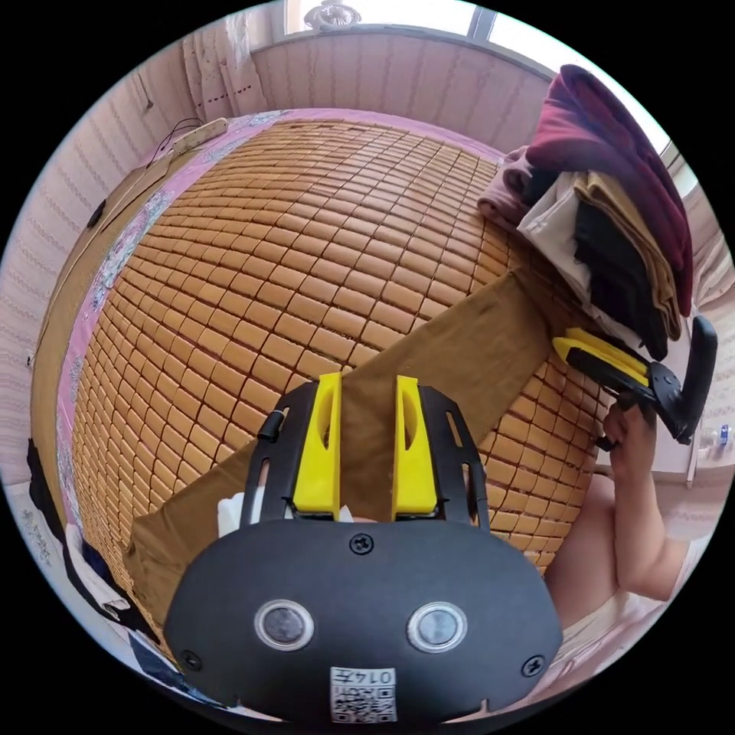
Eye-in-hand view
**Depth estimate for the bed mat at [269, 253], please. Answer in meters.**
Its depth is about 0.208m.

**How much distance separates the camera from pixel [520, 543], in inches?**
Somewhere near 6.5in.

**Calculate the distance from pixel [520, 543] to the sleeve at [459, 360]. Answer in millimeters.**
I'd say 230mm.

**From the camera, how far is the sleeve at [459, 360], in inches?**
7.7in or so.

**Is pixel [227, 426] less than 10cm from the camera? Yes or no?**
no

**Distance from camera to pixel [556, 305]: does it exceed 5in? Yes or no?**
yes

